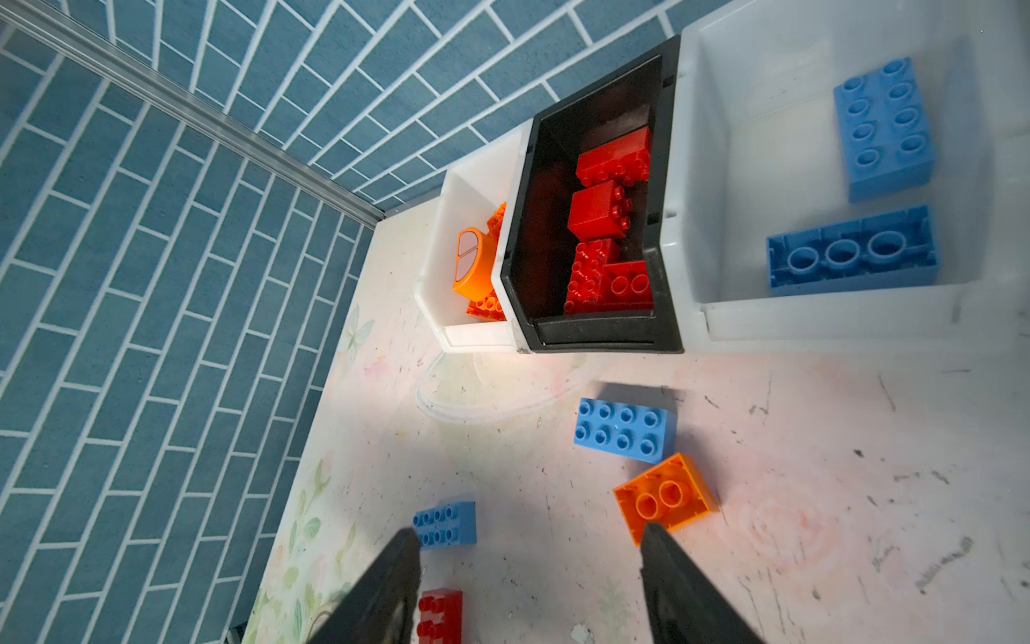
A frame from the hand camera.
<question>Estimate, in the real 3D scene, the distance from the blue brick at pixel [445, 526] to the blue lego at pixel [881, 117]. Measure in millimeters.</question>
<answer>Around 392 mm, point to point.</answer>
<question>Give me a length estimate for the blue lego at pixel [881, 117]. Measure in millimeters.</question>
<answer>It comes to about 67 mm.</answer>
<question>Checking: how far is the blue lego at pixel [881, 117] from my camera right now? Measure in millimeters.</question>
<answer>The depth is 194 mm.</answer>
